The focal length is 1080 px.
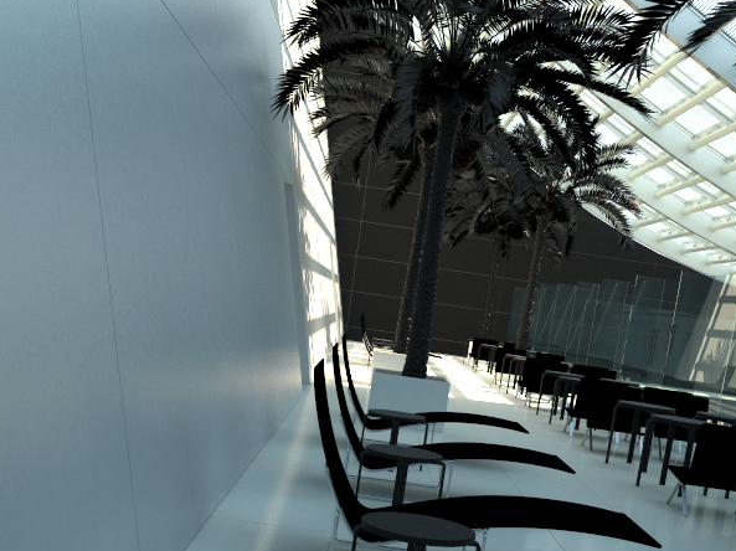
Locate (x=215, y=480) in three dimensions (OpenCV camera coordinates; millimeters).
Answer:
(-1050, 1400, 7321)

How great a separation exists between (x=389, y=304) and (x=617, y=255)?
8.31 metres

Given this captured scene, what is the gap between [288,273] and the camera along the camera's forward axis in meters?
15.6

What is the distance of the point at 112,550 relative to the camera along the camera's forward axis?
4.46 m

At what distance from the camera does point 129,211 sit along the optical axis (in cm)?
556

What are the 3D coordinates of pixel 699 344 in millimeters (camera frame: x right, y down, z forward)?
(5074, 1049, 16535)

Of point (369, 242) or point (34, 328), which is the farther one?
point (369, 242)

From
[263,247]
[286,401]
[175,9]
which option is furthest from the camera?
[286,401]

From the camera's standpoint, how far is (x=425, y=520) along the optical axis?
5.23 metres

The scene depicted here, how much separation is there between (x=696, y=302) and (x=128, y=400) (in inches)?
512

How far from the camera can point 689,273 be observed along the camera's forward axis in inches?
652

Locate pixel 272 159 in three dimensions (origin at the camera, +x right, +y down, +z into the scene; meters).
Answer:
(-1.25, -1.48, 14.61)

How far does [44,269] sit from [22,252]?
22 centimetres

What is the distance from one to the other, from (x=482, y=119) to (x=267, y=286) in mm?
3051

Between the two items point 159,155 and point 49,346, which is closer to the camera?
point 49,346

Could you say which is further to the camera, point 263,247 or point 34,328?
point 263,247

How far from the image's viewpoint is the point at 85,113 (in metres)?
4.89

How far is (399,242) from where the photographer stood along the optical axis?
39030 mm

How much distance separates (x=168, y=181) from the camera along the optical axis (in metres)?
6.74

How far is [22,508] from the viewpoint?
136 inches

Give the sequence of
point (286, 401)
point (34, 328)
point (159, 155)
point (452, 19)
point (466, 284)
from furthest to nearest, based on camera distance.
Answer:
point (466, 284), point (452, 19), point (286, 401), point (159, 155), point (34, 328)

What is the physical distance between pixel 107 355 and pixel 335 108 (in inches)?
579

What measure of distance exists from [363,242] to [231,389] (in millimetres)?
30553
